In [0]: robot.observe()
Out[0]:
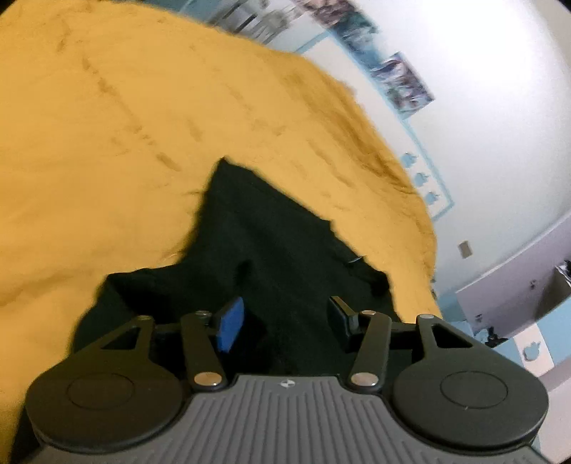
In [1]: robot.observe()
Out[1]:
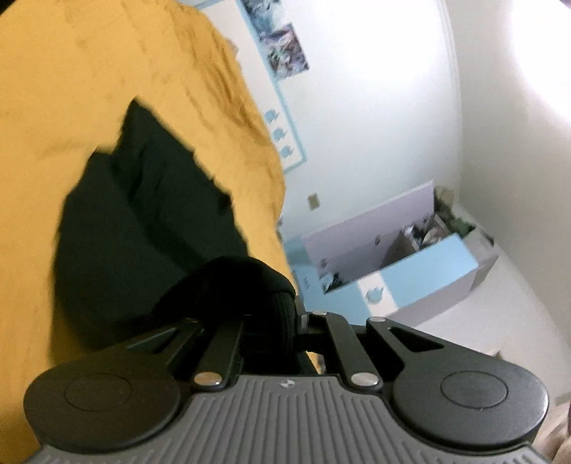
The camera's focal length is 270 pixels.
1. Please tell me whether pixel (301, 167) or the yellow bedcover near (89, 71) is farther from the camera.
pixel (301, 167)
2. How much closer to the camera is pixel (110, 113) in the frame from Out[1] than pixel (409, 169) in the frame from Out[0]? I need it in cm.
142
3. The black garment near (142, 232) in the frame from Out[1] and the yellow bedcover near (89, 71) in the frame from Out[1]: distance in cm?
24
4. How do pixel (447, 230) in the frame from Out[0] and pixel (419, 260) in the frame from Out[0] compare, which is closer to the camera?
pixel (419, 260) in the frame from Out[0]
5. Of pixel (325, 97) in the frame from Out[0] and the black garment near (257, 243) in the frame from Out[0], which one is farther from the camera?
pixel (325, 97) in the frame from Out[0]
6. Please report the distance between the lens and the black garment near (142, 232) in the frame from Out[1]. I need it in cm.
27
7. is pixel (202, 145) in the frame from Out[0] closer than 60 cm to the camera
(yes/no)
Yes.
